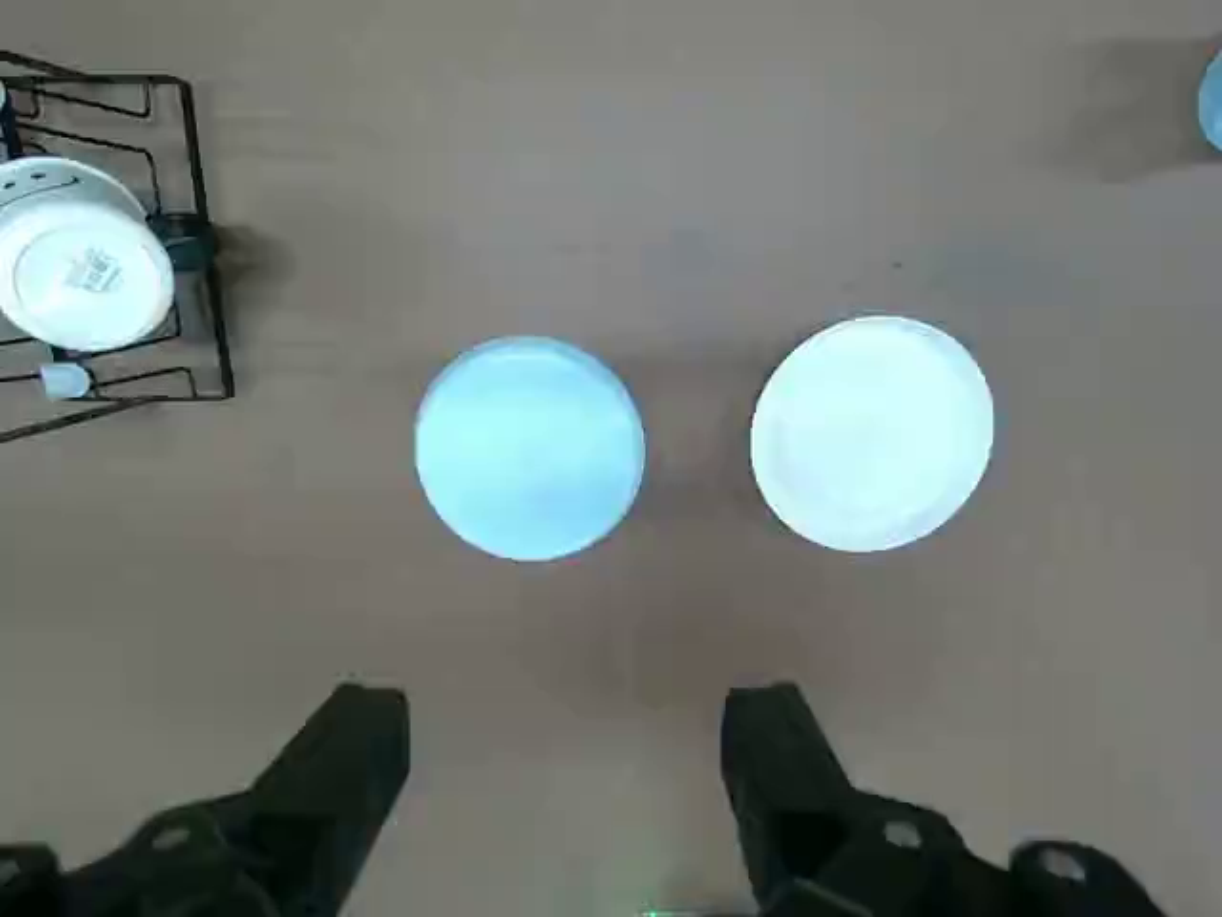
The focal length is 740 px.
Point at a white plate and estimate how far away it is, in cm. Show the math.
Location: (875, 434)
Edges: (751, 433), (993, 433)
Apparent size = 993 − 751 = 242 px
Real size ≈ 18.8 cm
Distance = focal length × real size ÷ apparent size = 740 × 18.8 ÷ 242 = 57.5 cm
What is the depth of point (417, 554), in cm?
61.5
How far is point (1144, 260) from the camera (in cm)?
54.0
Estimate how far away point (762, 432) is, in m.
0.57
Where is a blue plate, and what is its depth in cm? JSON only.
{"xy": [529, 446], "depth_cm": 55.8}
